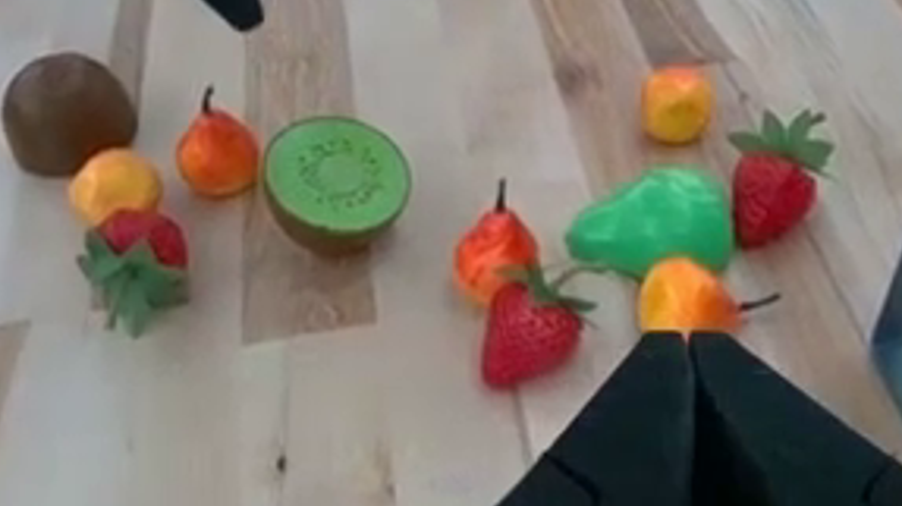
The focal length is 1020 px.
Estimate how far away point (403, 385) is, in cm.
34.0
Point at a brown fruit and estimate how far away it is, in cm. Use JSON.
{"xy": [70, 114], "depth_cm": 39.4}
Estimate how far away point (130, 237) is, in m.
0.346
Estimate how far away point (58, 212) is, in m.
0.390
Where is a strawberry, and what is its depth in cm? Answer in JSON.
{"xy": [784, 161], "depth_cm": 37.9}
